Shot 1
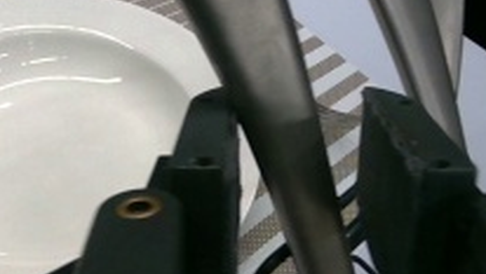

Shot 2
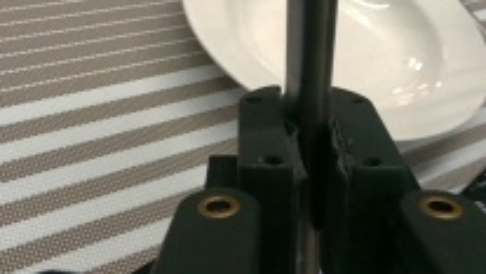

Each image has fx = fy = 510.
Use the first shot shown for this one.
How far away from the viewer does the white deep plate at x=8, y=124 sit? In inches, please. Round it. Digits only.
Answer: 11
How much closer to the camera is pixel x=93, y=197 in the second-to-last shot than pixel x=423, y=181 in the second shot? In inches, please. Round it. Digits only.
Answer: 2
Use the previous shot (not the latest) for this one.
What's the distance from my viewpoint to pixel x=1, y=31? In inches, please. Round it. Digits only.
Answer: 11
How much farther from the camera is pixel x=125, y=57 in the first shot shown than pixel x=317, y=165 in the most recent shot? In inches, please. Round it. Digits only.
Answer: 8
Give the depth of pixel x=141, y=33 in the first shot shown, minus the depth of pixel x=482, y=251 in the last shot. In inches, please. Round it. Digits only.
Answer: 10
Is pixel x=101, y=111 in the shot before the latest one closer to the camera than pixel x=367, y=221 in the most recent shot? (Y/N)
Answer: N
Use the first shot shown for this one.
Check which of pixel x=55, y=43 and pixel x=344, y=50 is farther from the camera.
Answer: pixel x=344, y=50
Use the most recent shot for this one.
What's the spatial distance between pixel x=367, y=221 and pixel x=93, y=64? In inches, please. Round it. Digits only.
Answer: 10
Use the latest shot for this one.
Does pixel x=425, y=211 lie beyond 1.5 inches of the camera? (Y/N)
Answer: Y
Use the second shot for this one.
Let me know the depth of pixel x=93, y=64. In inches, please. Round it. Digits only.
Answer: 12
